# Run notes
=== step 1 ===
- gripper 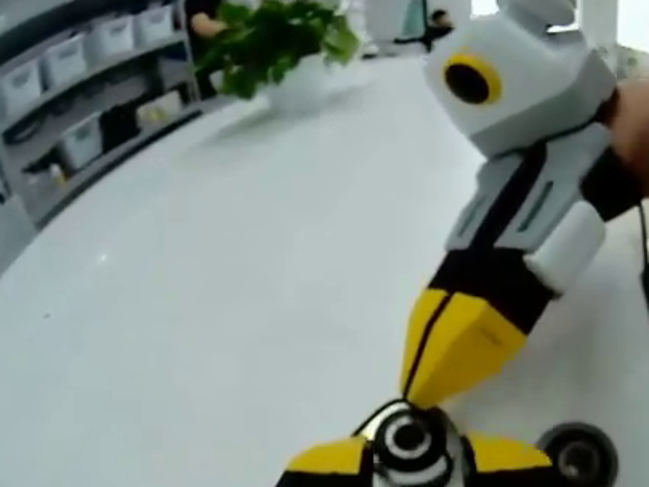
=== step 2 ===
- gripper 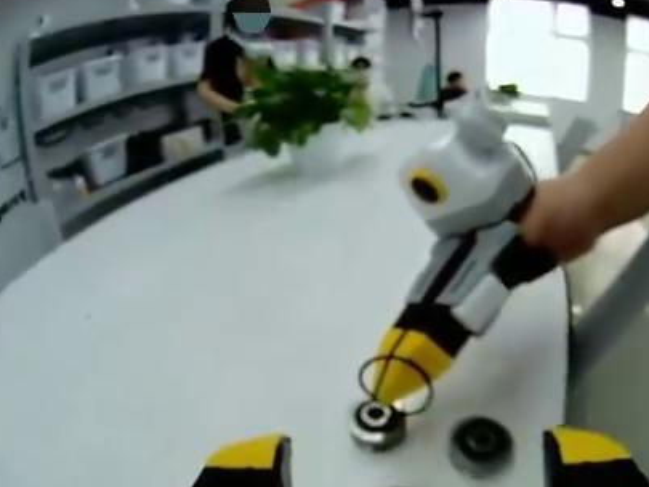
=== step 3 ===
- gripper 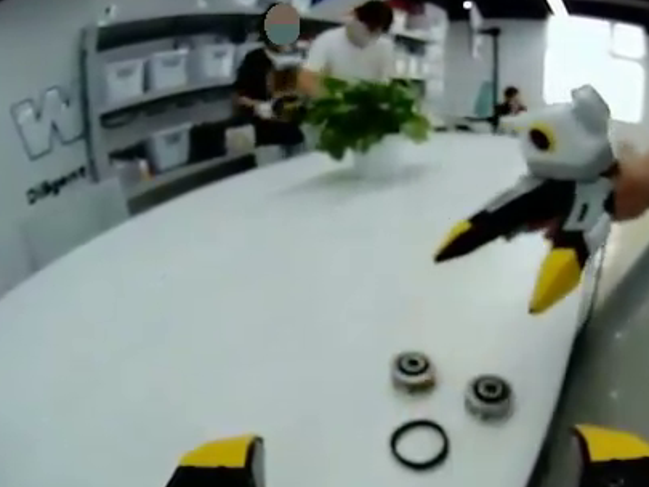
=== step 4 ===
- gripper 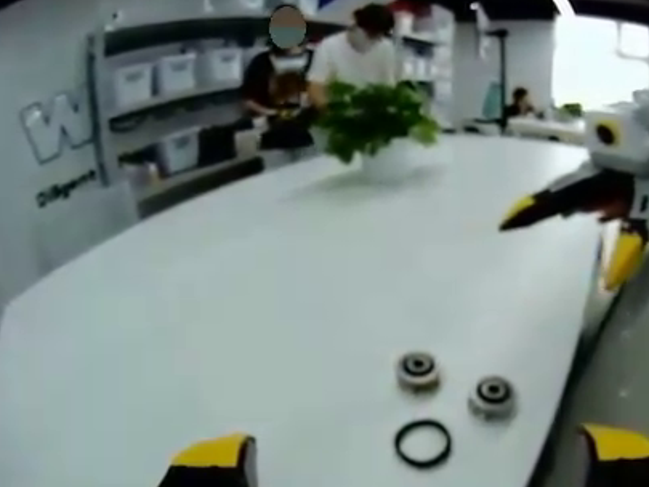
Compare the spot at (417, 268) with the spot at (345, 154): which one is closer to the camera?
In the comparison between the spot at (417, 268) and the spot at (345, 154), the closer to the camera is the spot at (417, 268).
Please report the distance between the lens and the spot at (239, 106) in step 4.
The camera's distance to the spot at (239, 106) in step 4 comes out to 266.6 centimetres.
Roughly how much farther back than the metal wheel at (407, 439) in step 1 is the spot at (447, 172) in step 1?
The range offset of the spot at (447, 172) in step 1 beyond the metal wheel at (407, 439) in step 1 is 22.3 centimetres.
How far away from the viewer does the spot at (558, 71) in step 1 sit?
From the look of it, the spot at (558, 71) in step 1 is 9.4 centimetres from the camera.
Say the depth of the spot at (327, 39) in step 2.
The spot at (327, 39) in step 2 has a depth from the camera of 298.5 centimetres.
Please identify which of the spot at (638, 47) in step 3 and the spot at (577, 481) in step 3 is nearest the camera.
Between the spot at (577, 481) in step 3 and the spot at (638, 47) in step 3, the nearer to the camera turns out to be the spot at (577, 481) in step 3.
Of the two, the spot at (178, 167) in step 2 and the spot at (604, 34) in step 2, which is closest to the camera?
When the spot at (178, 167) in step 2 and the spot at (604, 34) in step 2 are compared by distance to the camera, the closer is the spot at (178, 167) in step 2.
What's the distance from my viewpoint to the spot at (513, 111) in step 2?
The picture puts the spot at (513, 111) in step 2 at a depth of 297.1 centimetres.
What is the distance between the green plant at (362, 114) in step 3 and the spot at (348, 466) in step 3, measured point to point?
The vector from the green plant at (362, 114) in step 3 to the spot at (348, 466) in step 3 has a length of 78.8 centimetres.
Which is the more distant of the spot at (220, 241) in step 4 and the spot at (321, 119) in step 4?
Between the spot at (220, 241) in step 4 and the spot at (321, 119) in step 4, the more distant from the lens is the spot at (321, 119) in step 4.
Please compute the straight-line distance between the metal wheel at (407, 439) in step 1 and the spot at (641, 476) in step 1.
Going straight from the metal wheel at (407, 439) in step 1 to the spot at (641, 476) in step 1 covers 11.8 centimetres.
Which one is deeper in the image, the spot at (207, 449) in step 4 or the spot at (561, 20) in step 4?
Ranking the spot at (561, 20) in step 4 and the spot at (207, 449) in step 4 by depth, the farther comes out as the spot at (561, 20) in step 4.
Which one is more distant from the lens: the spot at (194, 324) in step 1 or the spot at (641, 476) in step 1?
Comparing the spot at (641, 476) in step 1 and the spot at (194, 324) in step 1, the more distant object is the spot at (194, 324) in step 1.
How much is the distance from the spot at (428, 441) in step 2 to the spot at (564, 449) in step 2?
The segment joining the spot at (428, 441) in step 2 and the spot at (564, 449) in step 2 has a length of 15.2 centimetres.
